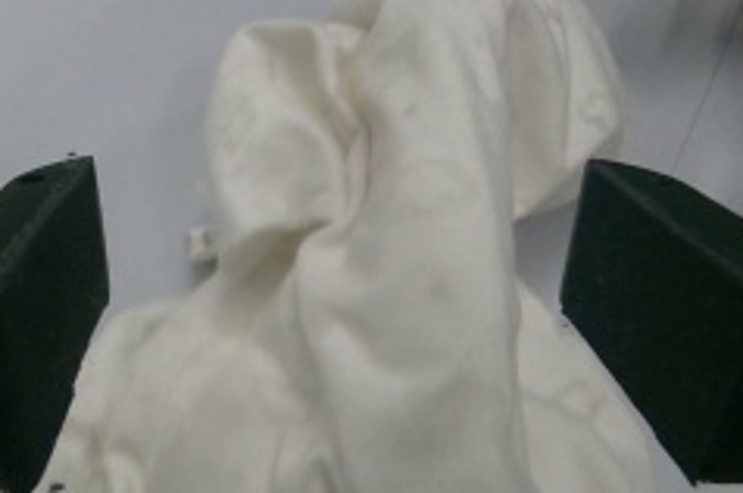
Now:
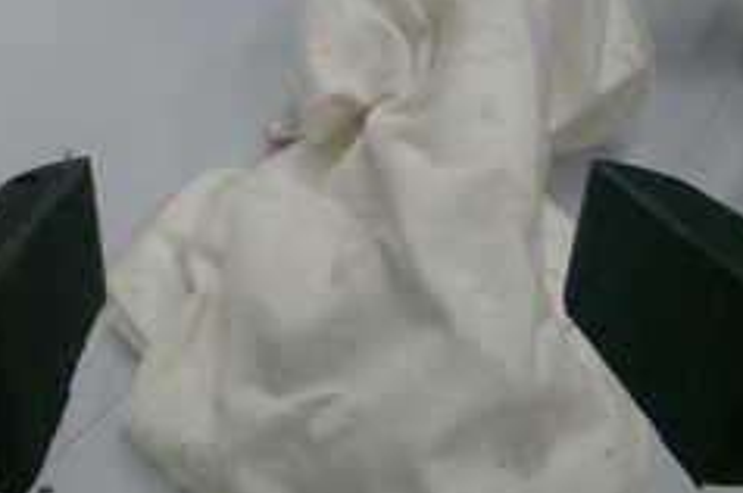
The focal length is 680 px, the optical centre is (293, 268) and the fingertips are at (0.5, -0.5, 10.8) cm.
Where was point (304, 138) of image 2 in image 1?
[227, 271]
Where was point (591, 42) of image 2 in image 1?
[554, 111]
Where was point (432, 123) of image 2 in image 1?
[373, 267]
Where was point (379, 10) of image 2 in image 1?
[298, 104]
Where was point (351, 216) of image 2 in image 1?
[289, 391]
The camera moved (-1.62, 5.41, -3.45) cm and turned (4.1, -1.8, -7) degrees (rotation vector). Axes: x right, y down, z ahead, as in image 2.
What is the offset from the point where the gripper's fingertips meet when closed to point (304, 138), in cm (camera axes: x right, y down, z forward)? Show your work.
Same point in image 1: (227, 271)
Lens distortion: small
Corrected for the turn = (227, 271) rotated by (-4.1, 1.8, 7) degrees = (245, 313)
Shift in y = 313 − 138 = 175 px
Pixels from centre = 313 − 268 = 45 px
Depth = (focal length × move down − pixels from centre × move ahead) ÷ shift = (680 × 5.41 − 45 × (-3.45)) ÷ 175 = (3678.8 − (-155.25)) ÷ 175 = 3834.05 ÷ 175 = 21.9 cm
Right of the camera = (x − centre x) × depth ÷ focal length = (304 − 293) × 21.9 ÷ 680 = 0.4 cm
Down from the camera = (y − centre y) × depth ÷ focal length = (138 − 268) × 21.9 ÷ 680 = -4.2 cm
From the fingertips = (right, down, depth) − fingertips = (0.4, -4.2, 21.9) − (0.5, -0.5, 10.8) = (-0.1, -3.7, 11.1) cm
Between the fingers? no
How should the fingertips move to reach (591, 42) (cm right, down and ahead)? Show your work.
Same point in image 1: (554, 111)
Lens distortion: small
Corrected for the turn = (554, 111) rotated by (-4.1, 1.8, 7) degrees = (590, 194)
Shift in y = 194 − 42 = 152 px
Pixels from centre = 194 − 268 = -74 px
Depth = (focal length × move down − pixels from centre × move ahead) ÷ shift = (680 × 5.41 − (-74) × (-3.45)) ÷ 152 = (3678.8 − 255.3) ÷ 152 = 3423.5 ÷ 152 = 22.5 cm
Right of the camera = (x − centre x) × depth ÷ focal length = (591 − 293) × 22.5 ÷ 680 = 9.9 cm
Down from the camera = (y − centre y) × depth ÷ focal length = (42 − 268) × 22.5 ÷ 680 = -7.5 cm
From the fingertips = (right, down, depth) − fingertips = (9.9, -7.5, 22.5) − (0.5, -0.5, 10.8) = (9.4, -7.0, 11.7) cm
Between the fingers? no
